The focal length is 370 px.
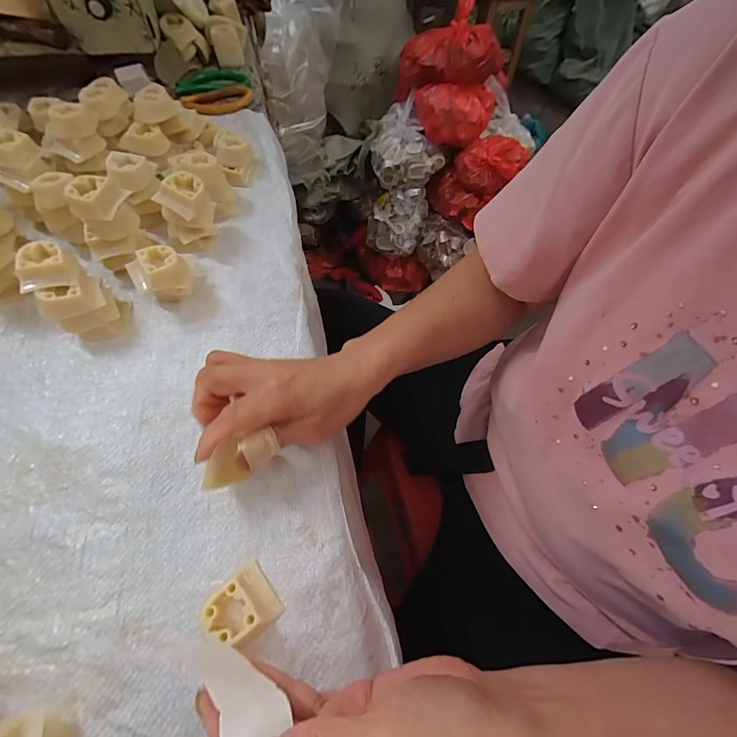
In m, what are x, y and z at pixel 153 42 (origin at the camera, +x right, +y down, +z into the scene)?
(-0.284, -0.430, 0.488)

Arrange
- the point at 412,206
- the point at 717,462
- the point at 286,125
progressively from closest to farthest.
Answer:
the point at 717,462 → the point at 286,125 → the point at 412,206

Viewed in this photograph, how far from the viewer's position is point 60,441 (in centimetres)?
28.2

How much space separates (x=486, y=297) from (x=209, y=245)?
0.923 feet

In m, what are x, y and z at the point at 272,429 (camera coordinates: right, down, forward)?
(-0.064, 0.041, 0.247)

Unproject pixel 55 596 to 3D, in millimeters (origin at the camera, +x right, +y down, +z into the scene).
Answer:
(-199, 145, 235)

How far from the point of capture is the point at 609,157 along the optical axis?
0.21 meters

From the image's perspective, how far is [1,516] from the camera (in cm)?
25.7

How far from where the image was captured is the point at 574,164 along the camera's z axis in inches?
9.17

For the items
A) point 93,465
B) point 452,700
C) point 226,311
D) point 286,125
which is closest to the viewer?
point 452,700

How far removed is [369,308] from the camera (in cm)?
55.6

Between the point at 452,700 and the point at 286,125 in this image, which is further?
the point at 286,125

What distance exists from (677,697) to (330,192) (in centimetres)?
125.5

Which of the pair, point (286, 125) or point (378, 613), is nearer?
point (378, 613)

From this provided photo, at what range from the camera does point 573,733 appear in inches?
6.80

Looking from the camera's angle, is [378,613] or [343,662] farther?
[378,613]

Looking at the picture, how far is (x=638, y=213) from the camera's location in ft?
0.69

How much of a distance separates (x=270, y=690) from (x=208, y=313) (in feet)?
0.93

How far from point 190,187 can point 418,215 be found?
0.94 meters

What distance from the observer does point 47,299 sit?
28.8cm

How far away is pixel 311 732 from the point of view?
15.2 cm

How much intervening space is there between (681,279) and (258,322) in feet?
1.00

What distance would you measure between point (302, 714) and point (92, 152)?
1.648 ft
